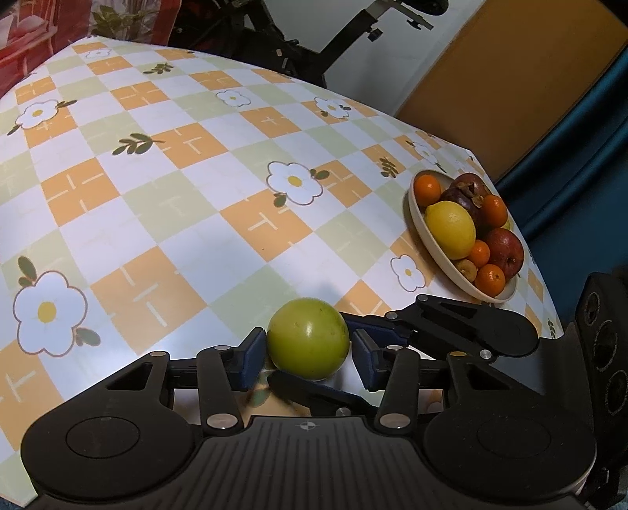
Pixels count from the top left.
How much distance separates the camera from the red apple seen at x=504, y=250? 11.1 inches
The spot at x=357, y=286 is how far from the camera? 8.9 inches
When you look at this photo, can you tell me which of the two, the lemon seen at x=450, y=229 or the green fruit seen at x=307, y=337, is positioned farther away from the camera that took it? The lemon
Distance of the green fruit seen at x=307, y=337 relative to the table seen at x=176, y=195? 5.6 inches
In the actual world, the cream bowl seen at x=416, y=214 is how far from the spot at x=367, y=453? 10.2 inches
